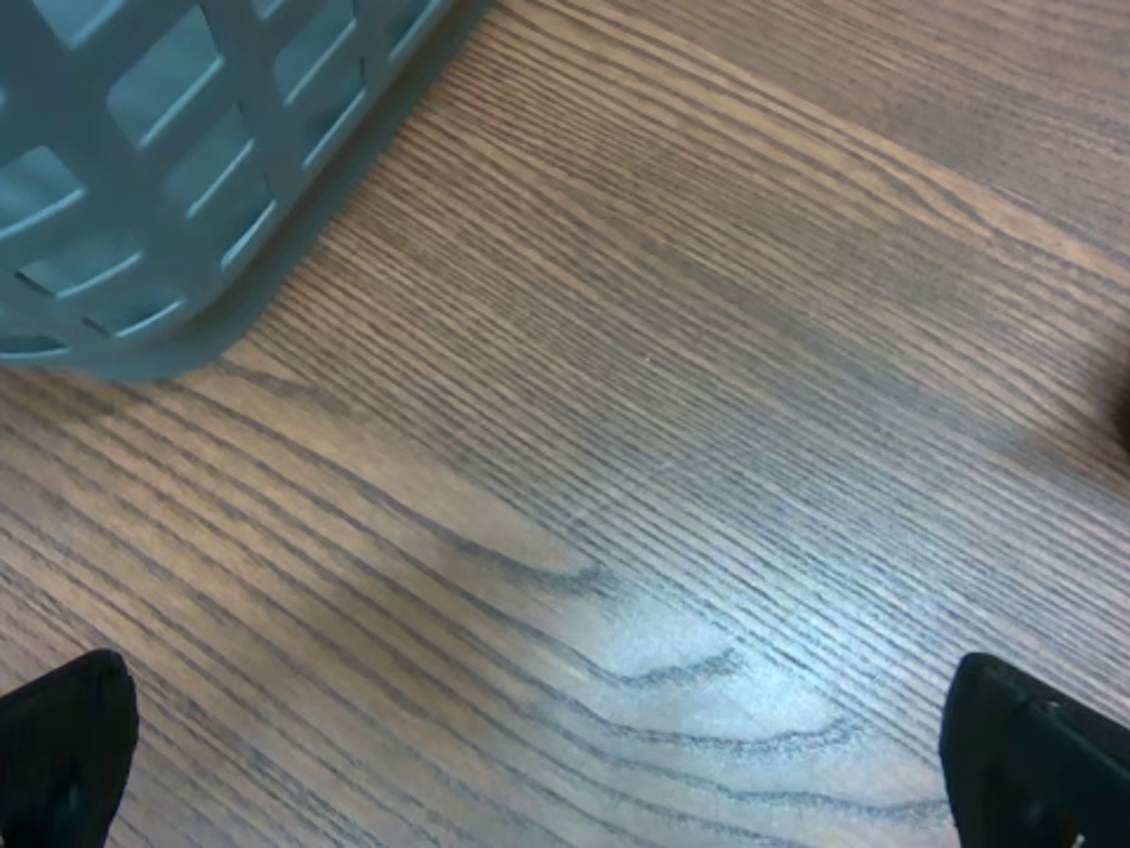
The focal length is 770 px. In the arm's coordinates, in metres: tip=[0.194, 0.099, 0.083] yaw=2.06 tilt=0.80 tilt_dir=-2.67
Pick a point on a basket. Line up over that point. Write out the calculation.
Basket: pixel (182, 104)
Spot straight below the gripper: (515, 698)
Error right in the picture ≈ -0.058 m
Error up in the picture ≈ 0.092 m
Picture right, in the arm's axes = (cos(yaw), sin(yaw)) = (cos(2.06), sin(2.06)) = (-0.470, 0.883)
Picture up, in the arm's axes = (-sin(yaw), cos(yaw)) = (-0.883, -0.470)
Move = error right * picture right + error up * picture up = -0.058 * (-0.470, 0.883) + 0.092 * (-0.883, -0.470) = (-0.054, -0.094) m
New position = tip + move = (0.194, 0.099) + (-0.054, -0.094) = (0.140, 0.005) m
Length of the move = sqrt((-0.054)^2 + (-0.094)^2) = 0.108 m
Lined up to begin with (within 0.02 m)? 0.108 >= 0.02, so no
